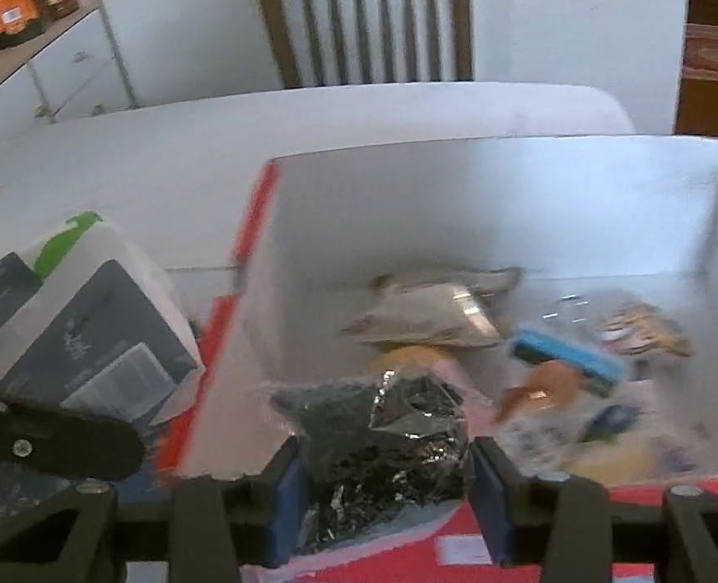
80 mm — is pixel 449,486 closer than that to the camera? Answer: No
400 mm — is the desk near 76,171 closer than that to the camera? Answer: No
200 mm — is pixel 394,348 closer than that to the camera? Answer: No
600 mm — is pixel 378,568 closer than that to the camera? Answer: Yes
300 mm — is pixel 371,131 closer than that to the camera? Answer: No
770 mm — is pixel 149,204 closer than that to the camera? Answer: Yes
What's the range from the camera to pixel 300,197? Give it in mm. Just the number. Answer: 364
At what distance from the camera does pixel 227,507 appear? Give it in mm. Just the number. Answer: 94
